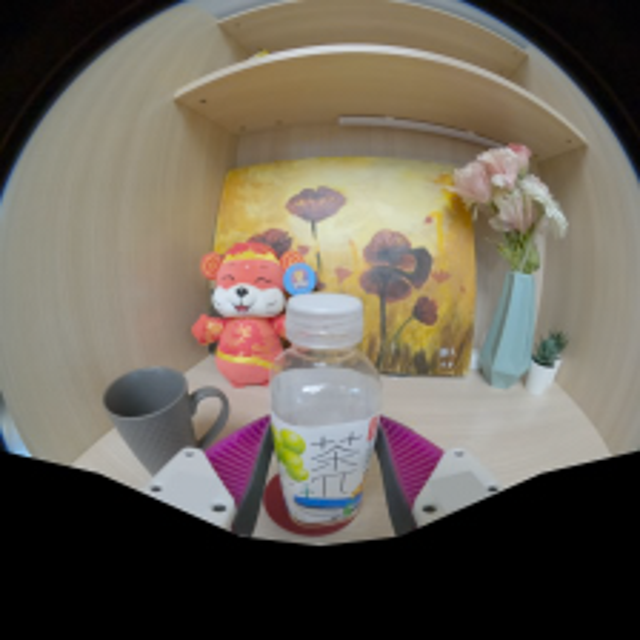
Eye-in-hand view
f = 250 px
the depth at the point at (192, 292)? [millimeters] Return JSON. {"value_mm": 420}
Please tell me the depth of the point at (338, 330) as seen from the camera. [millimeters] Return JSON. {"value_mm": 113}
Is it the point at (370, 178) or the point at (367, 510) that's closer to the camera? Return JSON. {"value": "point at (367, 510)"}
Looking at this photo, what's the depth of the point at (447, 247)? [millimeters] Return JSON. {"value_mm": 377}
Depth of the point at (232, 255) from the viewer? [millimeters] Return JSON. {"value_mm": 363}
Depth to the point at (432, 124), please. [millimeters] Return JSON. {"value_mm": 343}
How far is it from the point at (432, 124) over to the point at (338, 330)? [millimeters] Return JSON. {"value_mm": 508}
Please estimate how far the point at (232, 255) lies from the point at (370, 178). [millimeters] Return JSON. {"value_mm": 275}
